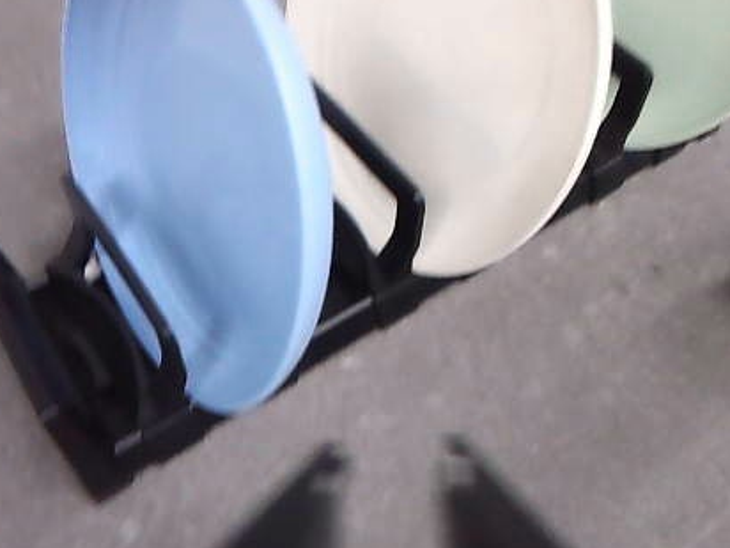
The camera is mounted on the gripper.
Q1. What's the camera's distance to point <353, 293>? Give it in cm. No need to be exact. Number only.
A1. 40

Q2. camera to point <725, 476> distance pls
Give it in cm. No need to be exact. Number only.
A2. 36

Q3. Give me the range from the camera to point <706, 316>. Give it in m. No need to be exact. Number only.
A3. 0.41

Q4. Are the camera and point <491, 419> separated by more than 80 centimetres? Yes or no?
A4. No.

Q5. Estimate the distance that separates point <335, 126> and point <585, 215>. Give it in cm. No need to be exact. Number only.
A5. 16

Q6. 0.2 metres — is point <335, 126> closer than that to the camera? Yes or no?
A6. No.

